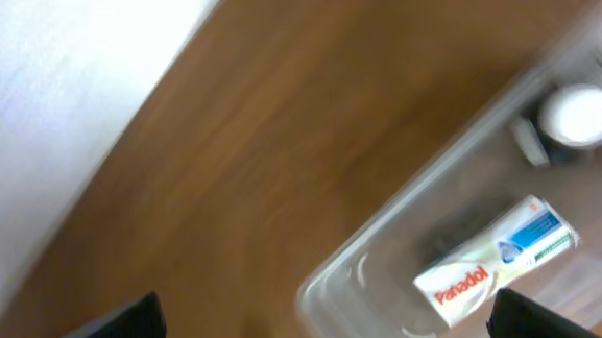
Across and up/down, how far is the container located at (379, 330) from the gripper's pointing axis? The gripper should go 2.0 in to the right and 8.2 in down.
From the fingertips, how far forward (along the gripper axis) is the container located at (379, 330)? Something like 6.9 in.
